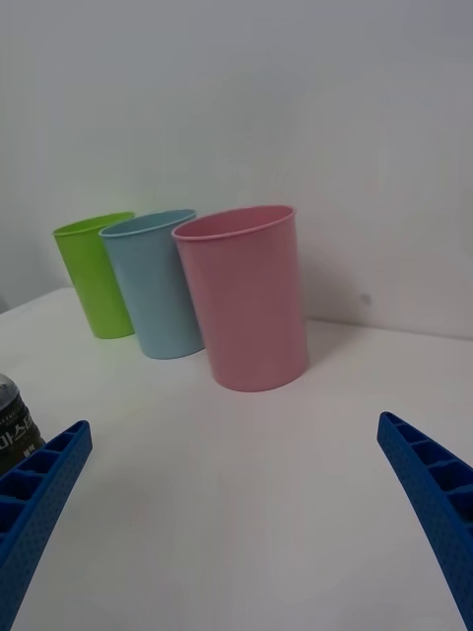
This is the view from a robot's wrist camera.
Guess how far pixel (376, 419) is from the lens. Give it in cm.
43.8 centimetres.
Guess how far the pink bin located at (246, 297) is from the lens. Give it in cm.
47.2 centimetres.
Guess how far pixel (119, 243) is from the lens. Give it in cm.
57.7 centimetres.
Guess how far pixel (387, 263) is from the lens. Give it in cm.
57.2 centimetres.
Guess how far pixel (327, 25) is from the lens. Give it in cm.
48.3 centimetres.
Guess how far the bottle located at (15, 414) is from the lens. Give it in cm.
39.3 centimetres.
